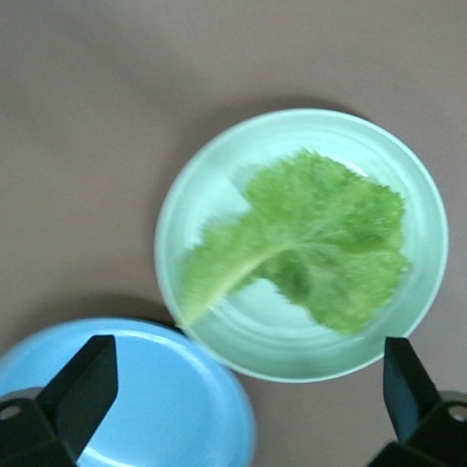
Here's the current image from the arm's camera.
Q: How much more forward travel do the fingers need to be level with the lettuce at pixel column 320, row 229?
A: Estimated 151 millimeters.
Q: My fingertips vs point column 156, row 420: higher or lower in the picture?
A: The fingertips are higher in the picture.
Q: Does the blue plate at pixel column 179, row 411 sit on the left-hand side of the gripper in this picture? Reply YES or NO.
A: YES
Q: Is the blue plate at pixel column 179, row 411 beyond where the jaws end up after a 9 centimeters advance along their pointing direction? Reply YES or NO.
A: YES
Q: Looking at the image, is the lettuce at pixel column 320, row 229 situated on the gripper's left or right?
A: Right, I think.
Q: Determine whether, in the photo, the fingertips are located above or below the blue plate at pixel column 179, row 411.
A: In the photo, the fingertips are above the blue plate at pixel column 179, row 411.
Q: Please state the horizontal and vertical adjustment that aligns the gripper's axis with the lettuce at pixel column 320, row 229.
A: You'd move 38 millimeters right and 22 millimeters up.
